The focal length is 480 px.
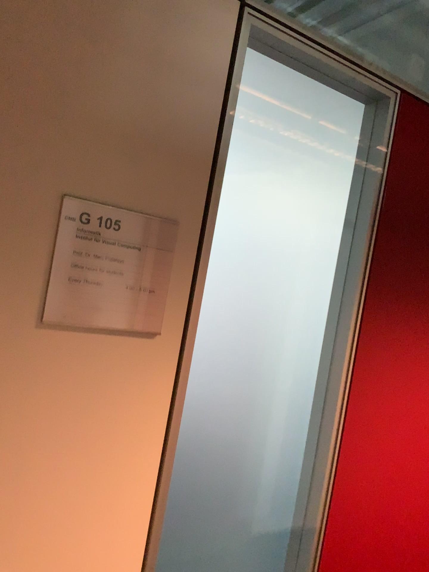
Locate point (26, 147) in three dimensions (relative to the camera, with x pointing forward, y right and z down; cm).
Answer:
(75, -29, -21)

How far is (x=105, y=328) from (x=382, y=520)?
3.21 feet

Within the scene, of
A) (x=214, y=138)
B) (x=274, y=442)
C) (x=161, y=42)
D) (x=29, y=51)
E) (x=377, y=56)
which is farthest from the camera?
(x=377, y=56)

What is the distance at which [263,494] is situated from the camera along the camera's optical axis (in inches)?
45.9

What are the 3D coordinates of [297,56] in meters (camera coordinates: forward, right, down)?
(1.03, 0.18, -0.48)

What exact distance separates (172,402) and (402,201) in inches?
30.7

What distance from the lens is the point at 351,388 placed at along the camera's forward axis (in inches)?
46.4

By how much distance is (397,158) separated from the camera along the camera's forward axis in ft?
3.96

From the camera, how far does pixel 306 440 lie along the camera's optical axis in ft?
3.99

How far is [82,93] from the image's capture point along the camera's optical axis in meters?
0.79

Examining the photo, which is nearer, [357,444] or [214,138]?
[214,138]

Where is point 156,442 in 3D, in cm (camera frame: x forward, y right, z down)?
(91, -11, 31)

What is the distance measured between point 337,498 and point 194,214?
0.81m

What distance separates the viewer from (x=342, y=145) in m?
1.23

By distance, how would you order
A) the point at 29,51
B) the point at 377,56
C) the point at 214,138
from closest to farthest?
1. the point at 29,51
2. the point at 214,138
3. the point at 377,56

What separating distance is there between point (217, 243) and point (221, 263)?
11cm

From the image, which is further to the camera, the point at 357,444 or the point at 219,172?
the point at 357,444

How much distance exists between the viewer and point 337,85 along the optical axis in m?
1.15

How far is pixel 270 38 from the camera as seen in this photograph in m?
0.99

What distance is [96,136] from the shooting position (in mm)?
803

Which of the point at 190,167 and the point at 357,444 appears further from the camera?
the point at 357,444

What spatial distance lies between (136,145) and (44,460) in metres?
0.56

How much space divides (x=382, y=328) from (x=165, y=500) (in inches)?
26.7
